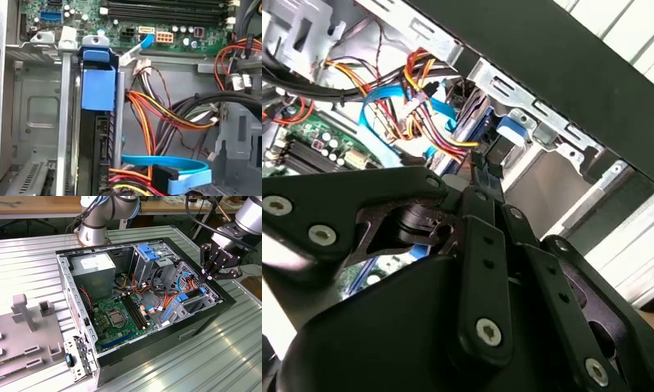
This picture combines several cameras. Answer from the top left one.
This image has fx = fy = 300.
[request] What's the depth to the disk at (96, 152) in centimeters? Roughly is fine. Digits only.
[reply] 20
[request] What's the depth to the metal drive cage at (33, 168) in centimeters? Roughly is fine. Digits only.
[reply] 31
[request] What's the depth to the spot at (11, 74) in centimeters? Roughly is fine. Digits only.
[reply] 32
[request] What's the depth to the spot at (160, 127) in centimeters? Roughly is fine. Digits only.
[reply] 32
